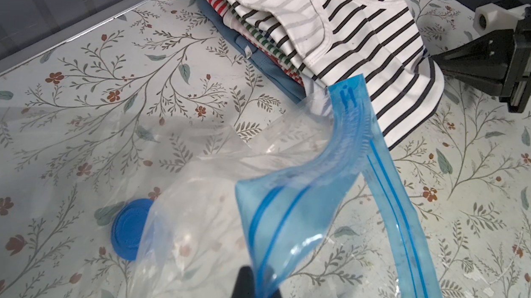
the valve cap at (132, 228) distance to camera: 265 mm
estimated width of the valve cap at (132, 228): 31 mm
